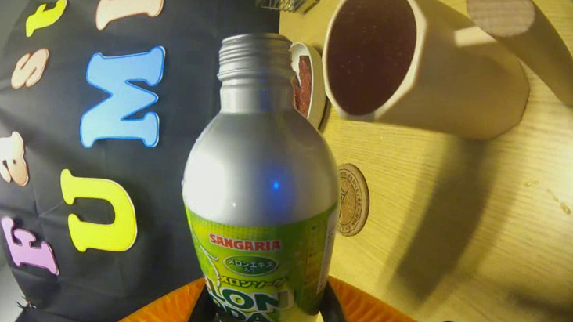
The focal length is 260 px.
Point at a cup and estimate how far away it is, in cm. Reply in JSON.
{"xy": [468, 100], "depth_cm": 8.5}
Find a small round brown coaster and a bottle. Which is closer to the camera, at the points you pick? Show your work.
Small round brown coaster: pixel (353, 211), depth ≈ 30.8 cm
Bottle: pixel (259, 184), depth ≈ 8.0 cm
Comparison: 8.0 < 30.8
Closer to the camera: bottle
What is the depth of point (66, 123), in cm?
63.4
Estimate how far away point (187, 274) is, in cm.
78.3
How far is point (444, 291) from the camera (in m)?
0.164
